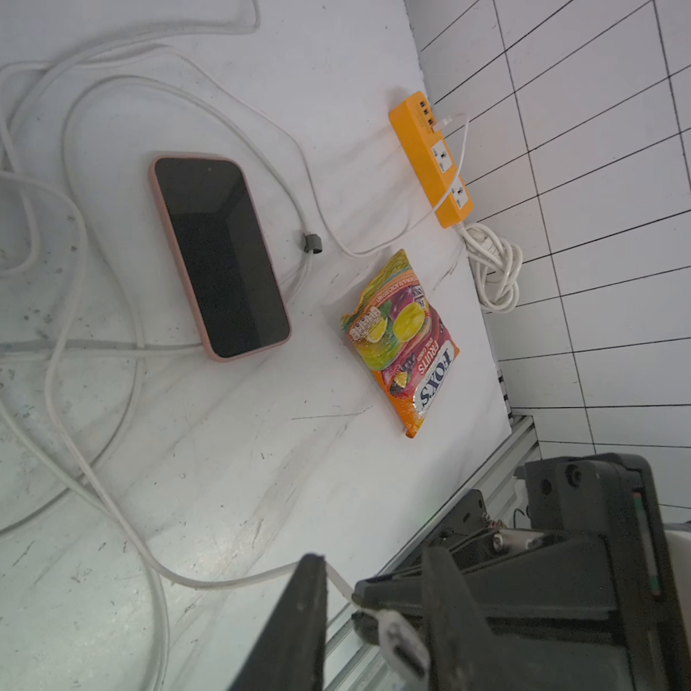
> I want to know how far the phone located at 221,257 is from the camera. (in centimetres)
30.3 cm
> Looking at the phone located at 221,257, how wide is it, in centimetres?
7.5 cm
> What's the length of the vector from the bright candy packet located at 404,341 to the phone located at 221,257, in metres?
0.199 m
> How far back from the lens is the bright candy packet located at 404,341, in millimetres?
409 mm
